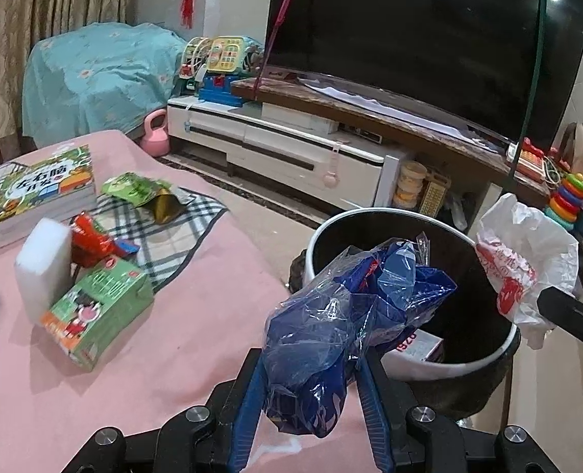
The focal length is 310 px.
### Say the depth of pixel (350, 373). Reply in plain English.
Maybe 0.102 m.

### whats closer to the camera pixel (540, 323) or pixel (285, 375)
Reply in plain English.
Pixel (285, 375).

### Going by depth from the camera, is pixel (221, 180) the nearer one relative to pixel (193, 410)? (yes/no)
No

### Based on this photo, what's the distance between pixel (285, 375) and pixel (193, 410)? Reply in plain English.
About 0.034 m.

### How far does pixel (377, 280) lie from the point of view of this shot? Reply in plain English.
Roughly 0.116 m from the viewpoint.

